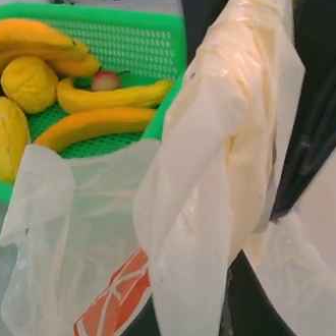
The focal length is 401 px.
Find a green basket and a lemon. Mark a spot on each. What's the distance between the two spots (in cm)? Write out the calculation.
Green basket: pixel (137, 38), depth ≈ 49.8 cm
Lemon: pixel (31, 83), depth ≈ 50.4 cm
Offset across the image ≈ 14.7 cm
Depth offset = 50.4 - 49.8 = 0.6 cm
Total distance = √(offset across the image² + depth offset²) = √(14.7² + 0.6²) = 14.7 cm
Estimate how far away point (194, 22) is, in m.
0.08
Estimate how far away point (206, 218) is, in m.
0.07
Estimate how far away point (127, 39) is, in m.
0.51
